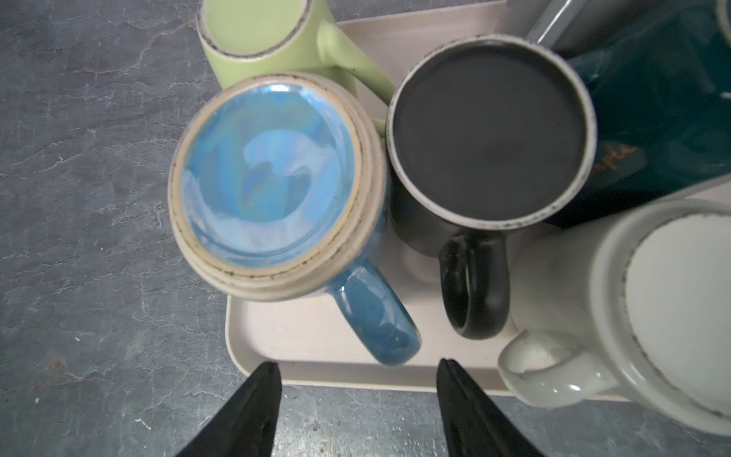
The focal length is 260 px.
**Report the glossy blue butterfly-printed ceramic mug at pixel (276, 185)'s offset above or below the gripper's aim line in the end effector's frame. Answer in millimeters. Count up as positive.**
61

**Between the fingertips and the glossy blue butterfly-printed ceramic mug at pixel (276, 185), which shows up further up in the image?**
the glossy blue butterfly-printed ceramic mug at pixel (276, 185)

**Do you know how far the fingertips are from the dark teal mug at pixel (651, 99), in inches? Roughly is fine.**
6

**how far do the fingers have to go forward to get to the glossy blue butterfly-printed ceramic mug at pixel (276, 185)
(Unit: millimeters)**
21

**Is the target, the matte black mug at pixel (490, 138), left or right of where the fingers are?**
right

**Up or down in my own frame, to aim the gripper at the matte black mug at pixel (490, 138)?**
up

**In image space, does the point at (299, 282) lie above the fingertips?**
yes

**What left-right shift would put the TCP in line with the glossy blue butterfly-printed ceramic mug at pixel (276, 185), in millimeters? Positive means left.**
29

